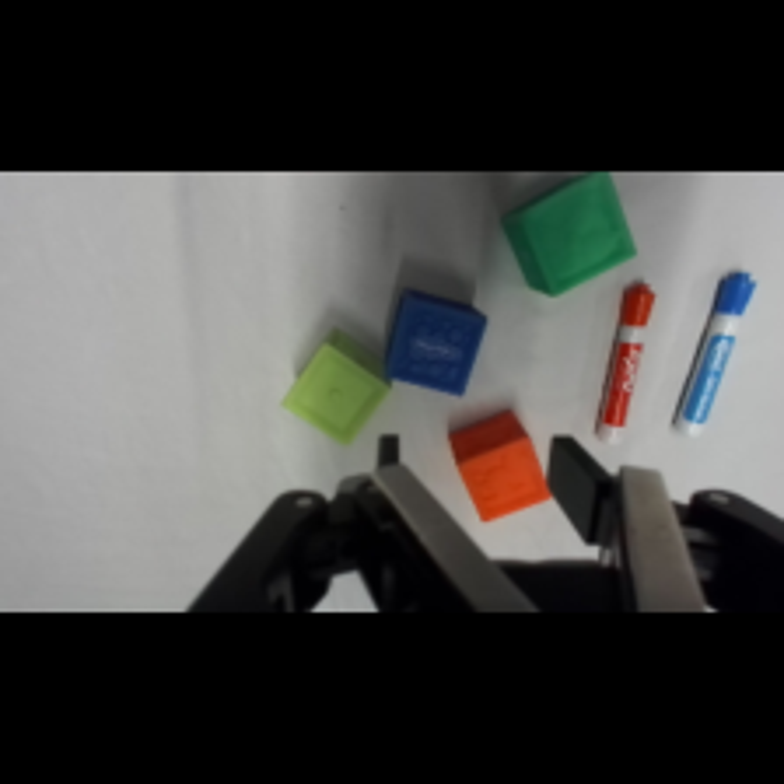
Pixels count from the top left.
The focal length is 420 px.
If a robot mixed up left and right and fetched what it thought was the right one of the dark green cube at x=568, y=232 and the blue-and-white marker at x=712, y=348 in this image, which would it bring, the dark green cube at x=568, y=232 or the blue-and-white marker at x=712, y=348?
the dark green cube
If I'm looking into the lens and want the blue cube at x=435, y=341 moved next to the red-and-white marker at x=624, y=358, do I move it to my left or right?
left
Would the centre of the photo get closer to the blue-and-white marker at x=712, y=348 if the blue-and-white marker at x=712, y=348 were nudged slightly leftward?
yes
Starting from the centre of the picture, which direction leads toward the dark green cube at x=568, y=232, right or left?
right
Which way would a fan aimed from the red-and-white marker at x=624, y=358 at the lime-green cube at x=337, y=390 push the air, left or right as seen by the camera?
left
Which way should I push the lime-green cube at x=337, y=390 to get it closer to the orange cube at x=498, y=463: right or left, from the camera's view?
right
